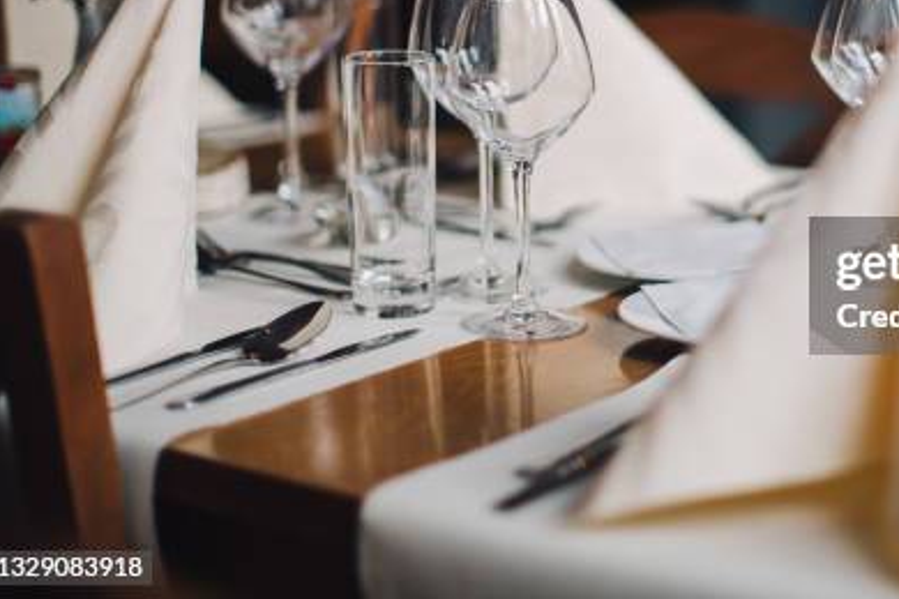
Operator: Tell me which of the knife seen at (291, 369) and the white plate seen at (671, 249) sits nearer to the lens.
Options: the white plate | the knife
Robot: the knife
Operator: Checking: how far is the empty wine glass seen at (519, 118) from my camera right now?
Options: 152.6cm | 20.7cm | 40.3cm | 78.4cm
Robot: 152.6cm
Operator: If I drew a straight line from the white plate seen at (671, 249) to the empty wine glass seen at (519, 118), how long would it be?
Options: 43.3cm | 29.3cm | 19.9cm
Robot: 19.9cm
